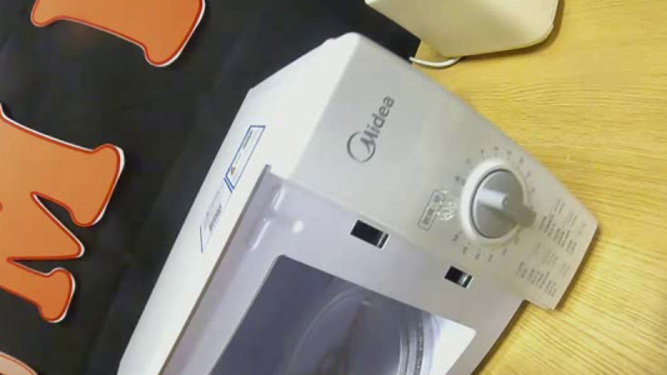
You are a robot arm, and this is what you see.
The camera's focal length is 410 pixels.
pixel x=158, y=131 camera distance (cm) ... 58.2
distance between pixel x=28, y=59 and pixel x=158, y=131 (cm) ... 28.0
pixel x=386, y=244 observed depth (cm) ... 19.1
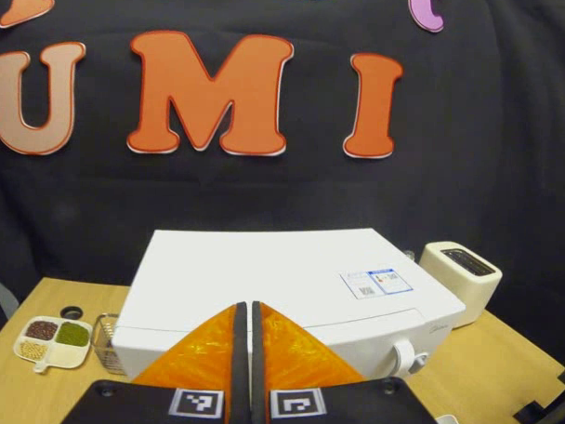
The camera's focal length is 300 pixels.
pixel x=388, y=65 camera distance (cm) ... 66.9
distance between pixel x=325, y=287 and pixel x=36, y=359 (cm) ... 54.7
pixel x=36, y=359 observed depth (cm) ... 34.9
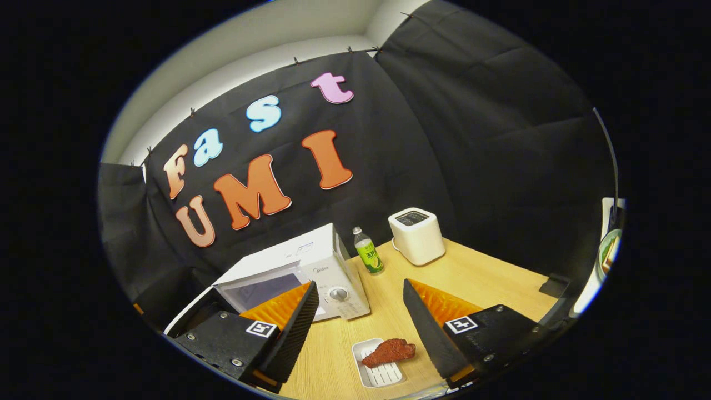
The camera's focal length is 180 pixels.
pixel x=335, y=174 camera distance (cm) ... 81.7
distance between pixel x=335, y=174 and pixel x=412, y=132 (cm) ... 50.7
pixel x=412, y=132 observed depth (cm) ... 86.7
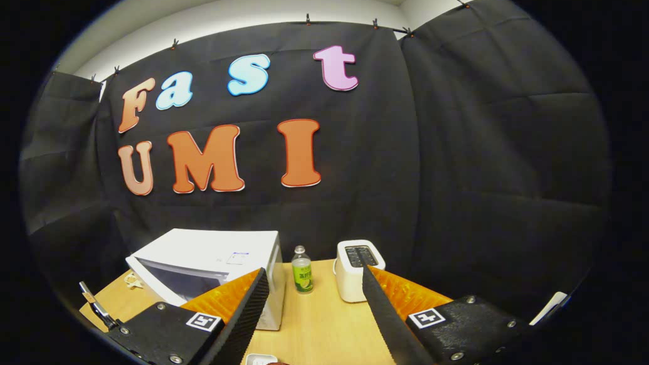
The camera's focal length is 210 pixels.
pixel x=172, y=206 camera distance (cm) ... 72.2
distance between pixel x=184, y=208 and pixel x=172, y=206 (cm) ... 7.2
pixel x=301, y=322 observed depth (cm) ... 41.6
